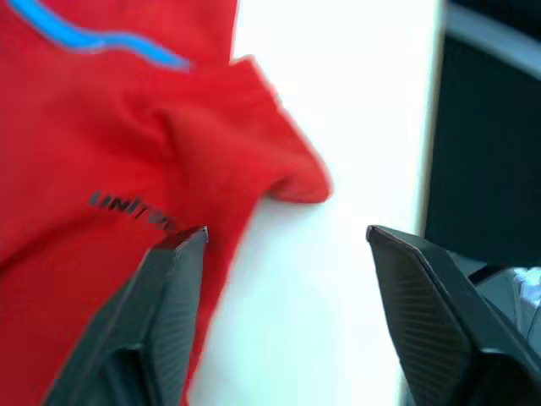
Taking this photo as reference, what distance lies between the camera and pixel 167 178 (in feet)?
0.381

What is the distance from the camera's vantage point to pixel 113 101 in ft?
0.380

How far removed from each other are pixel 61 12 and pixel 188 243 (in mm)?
132

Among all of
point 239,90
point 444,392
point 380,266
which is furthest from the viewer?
point 239,90

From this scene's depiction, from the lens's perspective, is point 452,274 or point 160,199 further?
point 160,199

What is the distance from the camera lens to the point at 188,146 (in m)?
0.113

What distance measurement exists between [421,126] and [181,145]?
0.133m

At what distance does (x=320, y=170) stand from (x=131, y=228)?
0.072 m

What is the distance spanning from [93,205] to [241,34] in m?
0.116

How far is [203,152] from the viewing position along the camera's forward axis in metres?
0.111

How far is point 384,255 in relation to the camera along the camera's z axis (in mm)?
91

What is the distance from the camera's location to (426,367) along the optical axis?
6.7cm

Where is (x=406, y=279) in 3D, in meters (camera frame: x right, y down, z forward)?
(0.031, 0.018, 0.075)

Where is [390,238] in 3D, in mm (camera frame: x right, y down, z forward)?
(31, 10, 85)

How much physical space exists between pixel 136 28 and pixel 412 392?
0.563 ft

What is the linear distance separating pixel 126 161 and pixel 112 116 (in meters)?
0.016

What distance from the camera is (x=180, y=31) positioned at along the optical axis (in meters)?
0.154

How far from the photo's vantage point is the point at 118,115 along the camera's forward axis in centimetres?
11.5

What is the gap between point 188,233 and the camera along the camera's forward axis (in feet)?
0.284

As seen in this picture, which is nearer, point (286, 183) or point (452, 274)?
point (452, 274)

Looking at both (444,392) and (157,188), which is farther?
(157,188)

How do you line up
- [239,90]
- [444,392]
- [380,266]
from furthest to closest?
[239,90] > [380,266] > [444,392]

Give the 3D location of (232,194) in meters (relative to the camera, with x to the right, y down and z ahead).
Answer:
(-0.012, -0.002, 0.107)
